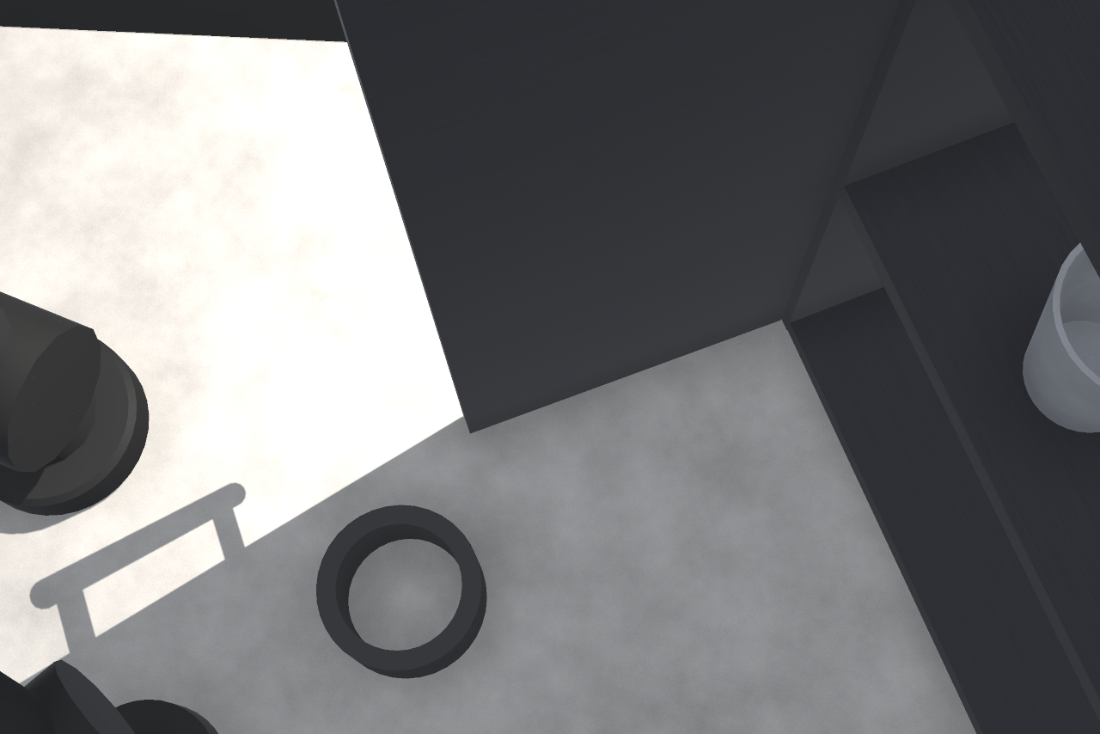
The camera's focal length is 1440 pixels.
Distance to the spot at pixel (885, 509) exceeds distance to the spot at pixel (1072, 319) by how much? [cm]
19.4 centimetres
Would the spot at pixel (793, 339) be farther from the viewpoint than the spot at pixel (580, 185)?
yes
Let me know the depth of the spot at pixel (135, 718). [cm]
85.8 centimetres
